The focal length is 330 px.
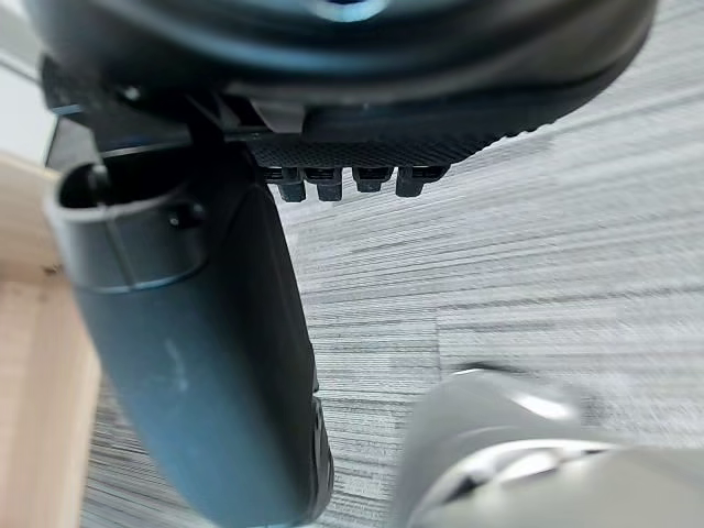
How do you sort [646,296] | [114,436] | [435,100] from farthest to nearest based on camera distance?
[114,436]
[646,296]
[435,100]

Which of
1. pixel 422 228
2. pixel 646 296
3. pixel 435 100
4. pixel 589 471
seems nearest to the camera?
pixel 435 100

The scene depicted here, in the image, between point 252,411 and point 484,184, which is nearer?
point 252,411

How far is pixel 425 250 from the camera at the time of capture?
626mm

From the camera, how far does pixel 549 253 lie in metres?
0.53

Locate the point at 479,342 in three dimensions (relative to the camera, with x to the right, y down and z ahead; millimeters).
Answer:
(199, 126, 548)

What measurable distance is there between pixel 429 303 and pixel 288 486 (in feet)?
1.79

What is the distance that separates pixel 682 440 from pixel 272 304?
60.2cm

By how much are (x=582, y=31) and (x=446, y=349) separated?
56.6 cm

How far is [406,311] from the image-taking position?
2.031 ft

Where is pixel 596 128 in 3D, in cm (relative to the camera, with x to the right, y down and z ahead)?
(38.2, -22.1, 53.2)

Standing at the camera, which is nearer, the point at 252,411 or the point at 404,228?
the point at 252,411

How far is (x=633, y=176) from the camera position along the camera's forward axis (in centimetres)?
49.5

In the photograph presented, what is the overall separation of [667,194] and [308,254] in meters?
0.63

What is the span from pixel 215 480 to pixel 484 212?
1.954 feet

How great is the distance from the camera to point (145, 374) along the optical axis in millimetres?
56

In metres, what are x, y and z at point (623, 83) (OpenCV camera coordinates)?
(0.426, -0.294, 0.531)

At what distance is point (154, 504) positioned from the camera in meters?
0.80

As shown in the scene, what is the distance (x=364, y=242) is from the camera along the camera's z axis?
0.69m

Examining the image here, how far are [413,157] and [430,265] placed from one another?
0.55 m

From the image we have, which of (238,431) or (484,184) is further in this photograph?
(484,184)

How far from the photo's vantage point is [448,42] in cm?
4.3

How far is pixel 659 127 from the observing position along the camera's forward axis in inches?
19.38
